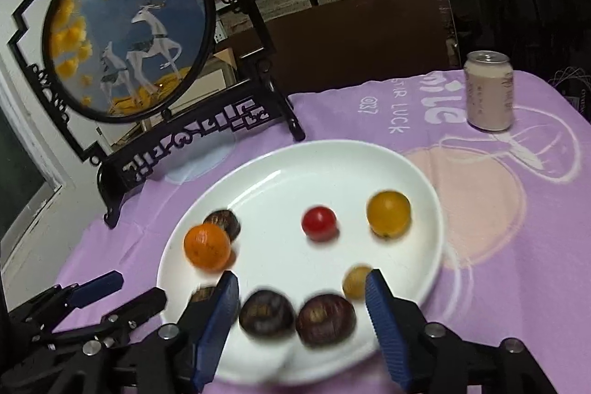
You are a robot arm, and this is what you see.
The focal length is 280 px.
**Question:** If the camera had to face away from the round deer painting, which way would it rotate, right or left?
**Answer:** right

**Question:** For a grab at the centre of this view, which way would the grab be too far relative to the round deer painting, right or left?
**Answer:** right

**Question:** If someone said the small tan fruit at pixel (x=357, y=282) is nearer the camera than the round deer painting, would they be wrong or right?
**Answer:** right

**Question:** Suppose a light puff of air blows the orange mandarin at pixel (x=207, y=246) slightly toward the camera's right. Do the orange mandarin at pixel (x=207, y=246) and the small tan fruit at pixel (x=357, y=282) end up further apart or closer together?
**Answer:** closer together

